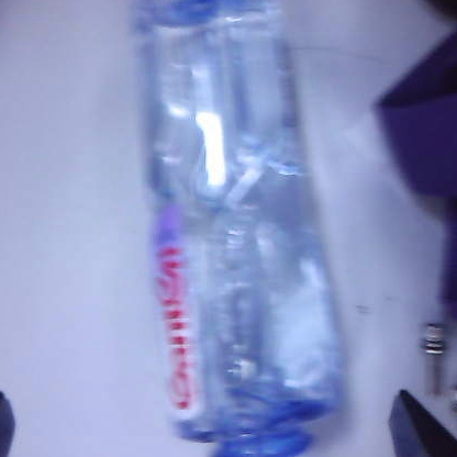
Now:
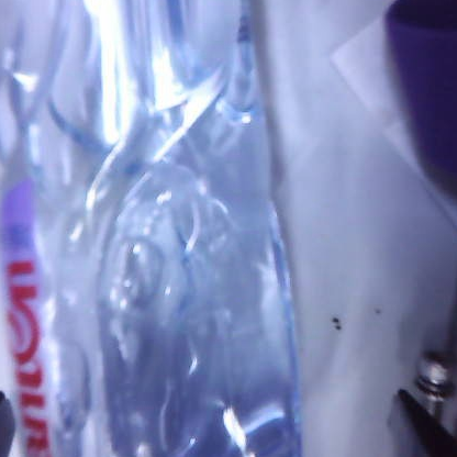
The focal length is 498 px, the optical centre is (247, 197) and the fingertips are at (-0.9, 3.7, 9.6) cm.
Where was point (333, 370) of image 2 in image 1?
[362, 341]
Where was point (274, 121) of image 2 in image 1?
[313, 177]
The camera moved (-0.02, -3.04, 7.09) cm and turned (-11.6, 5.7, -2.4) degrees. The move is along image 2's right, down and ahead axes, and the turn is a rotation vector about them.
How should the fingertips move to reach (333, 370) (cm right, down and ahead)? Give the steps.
Same point in image 1: (362, 341)
Lens distortion: small
Corrected for the turn = (362, 341) rotated by (11.6, -5.7, 2.4) degrees = (304, 238)
Shift in y = 238 - 370 = -132 px
Pixels from centre = 238 - 197 = 41 px
Depth = (focal length * move down - pixels from centre * move ahead) / shift = (498 * (-3.04) - 41 * 7.09) / (-132) = (-1513.92 - 290.69) / (-132) = -1804.61 / (-132) = 13.7 cm
Right of the camera = (x - centre x) * depth / focal length = (333 - 247) * 13.7 / 498 = 2.4 cm
Down from the camera = (y - centre y) * depth / focal length = (370 - 197) * 13.7 / 498 = 4.8 cm
From the fingertips = (right, down, depth) - fingertips = (2.4, 4.8, 13.7) - (-0.9, 3.7, 9.6) = (3.3, 1.1, 4.1) cm
Is that point where the fingertips would close? no
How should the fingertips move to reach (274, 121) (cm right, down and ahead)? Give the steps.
Same point in image 1: (313, 177)
Lens distortion: small
Corrected for the turn = (313, 177) rotated by (11.6, -5.7, 2.4) degrees = (267, 76)
Shift in y = 76 - 121 = -45 px
Pixels from centre = 76 - 197 = -121 px
Depth = (focal length * move down - pixels from centre * move ahead) / shift = (498 * (-3.04) - (-121) * 7.09) / (-45) = (-1513.92 - (-857.89)) / (-45) = -656.03 / (-45) = 14.6 cm
Right of the camera = (x - centre x) * depth / focal length = (274 - 247) * 14.6 / 498 = 0.8 cm
Down from the camera = (y - centre y) * depth / focal length = (121 - 197) * 14.6 / 498 = -2.2 cm
From the fingertips = (right, down, depth) - fingertips = (0.8, -2.2, 14.6) - (-0.9, 3.7, 9.6) = (1.7, -5.9, 5.0) cm
Is that point where the fingertips would close? no
